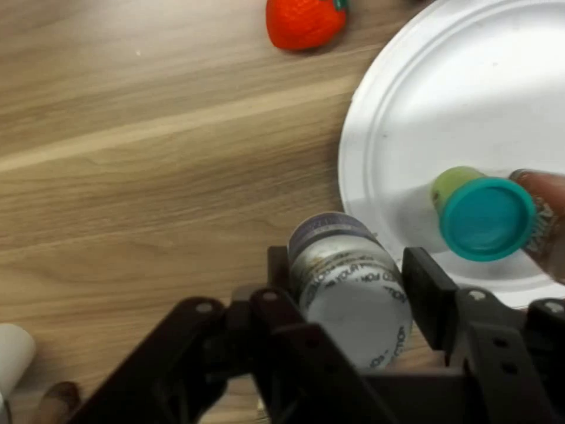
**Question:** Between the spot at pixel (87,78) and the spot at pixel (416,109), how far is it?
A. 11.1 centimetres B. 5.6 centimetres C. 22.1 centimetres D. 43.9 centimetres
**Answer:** C

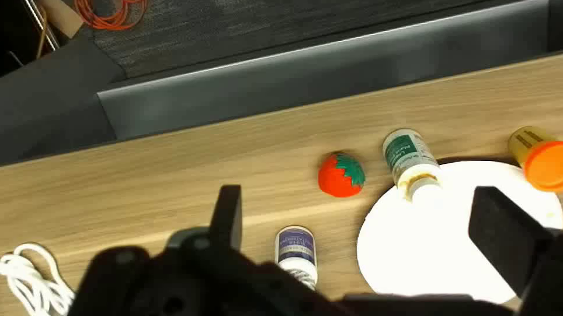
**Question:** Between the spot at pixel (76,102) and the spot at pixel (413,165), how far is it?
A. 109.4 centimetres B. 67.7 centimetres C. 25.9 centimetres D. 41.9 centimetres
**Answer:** A

